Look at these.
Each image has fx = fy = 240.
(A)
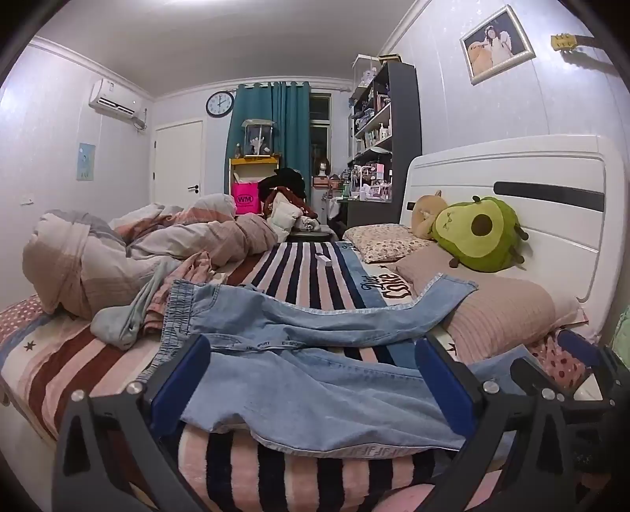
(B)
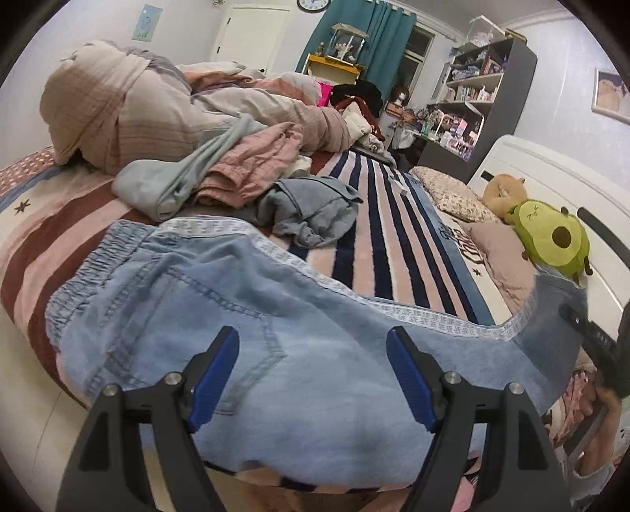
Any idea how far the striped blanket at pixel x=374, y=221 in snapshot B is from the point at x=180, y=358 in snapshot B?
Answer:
51 cm.
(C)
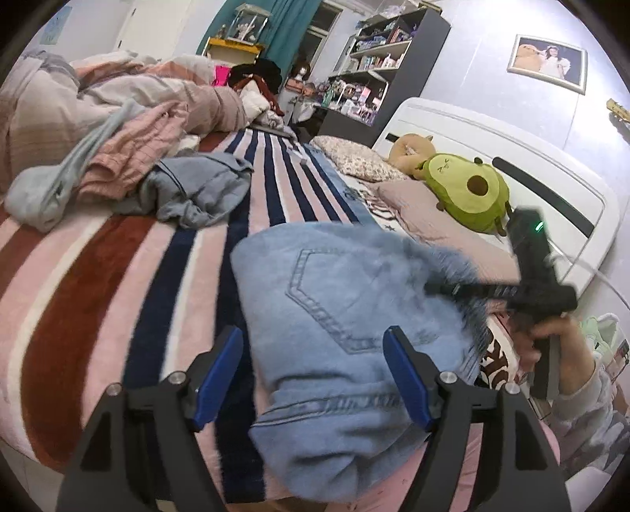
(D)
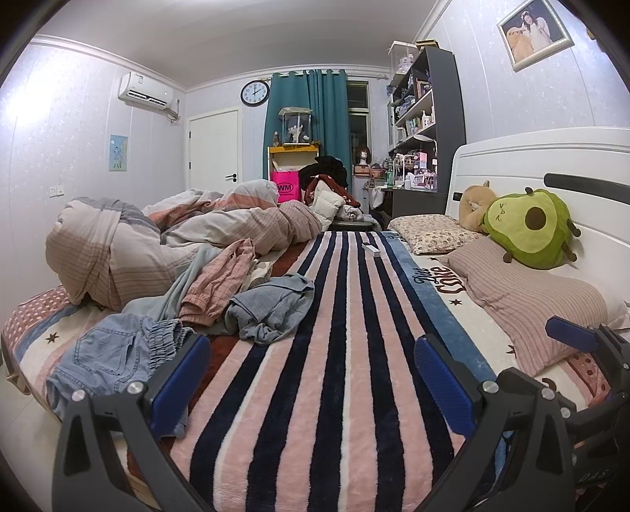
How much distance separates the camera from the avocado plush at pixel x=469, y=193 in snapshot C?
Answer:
69 cm.
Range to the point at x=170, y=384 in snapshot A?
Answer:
7 cm.
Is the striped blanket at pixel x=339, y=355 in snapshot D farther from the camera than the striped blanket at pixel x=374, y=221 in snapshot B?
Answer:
No.
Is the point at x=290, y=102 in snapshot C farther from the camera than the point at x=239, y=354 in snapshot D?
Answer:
Yes.
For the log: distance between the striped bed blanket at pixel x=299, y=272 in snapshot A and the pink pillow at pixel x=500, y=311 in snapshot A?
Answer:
75 cm.
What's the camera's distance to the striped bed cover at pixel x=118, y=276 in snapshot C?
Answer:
19 cm.
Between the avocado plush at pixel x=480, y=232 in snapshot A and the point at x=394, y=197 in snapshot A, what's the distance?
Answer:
105 cm.
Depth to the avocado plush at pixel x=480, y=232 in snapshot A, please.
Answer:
68 cm.
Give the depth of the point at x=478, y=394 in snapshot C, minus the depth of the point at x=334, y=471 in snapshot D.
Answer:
-13 cm.
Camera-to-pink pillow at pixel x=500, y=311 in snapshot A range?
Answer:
40 cm.
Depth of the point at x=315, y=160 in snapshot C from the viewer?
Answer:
100 cm.
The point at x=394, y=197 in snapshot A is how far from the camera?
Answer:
166 cm.
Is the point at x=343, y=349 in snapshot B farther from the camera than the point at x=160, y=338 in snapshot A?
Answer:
No.
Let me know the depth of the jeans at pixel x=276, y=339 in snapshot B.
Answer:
19 cm.
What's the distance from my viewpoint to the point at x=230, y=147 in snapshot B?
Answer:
35 cm.
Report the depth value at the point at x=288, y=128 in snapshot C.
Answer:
190 cm.
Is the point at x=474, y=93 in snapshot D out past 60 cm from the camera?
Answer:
Yes.
